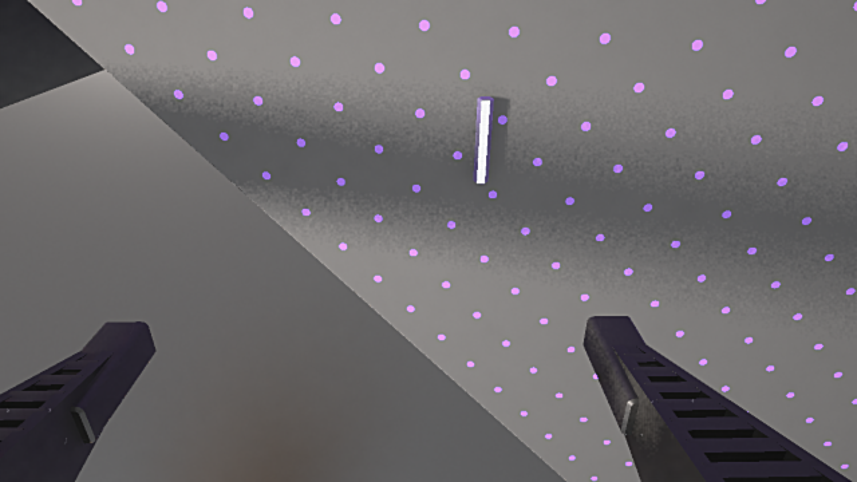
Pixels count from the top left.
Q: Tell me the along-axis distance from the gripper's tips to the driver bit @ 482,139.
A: 176 mm.
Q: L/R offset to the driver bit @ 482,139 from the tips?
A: Right 42 mm.
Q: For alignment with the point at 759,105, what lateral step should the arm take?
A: Right 174 mm.
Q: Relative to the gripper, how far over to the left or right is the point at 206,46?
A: Left 95 mm.
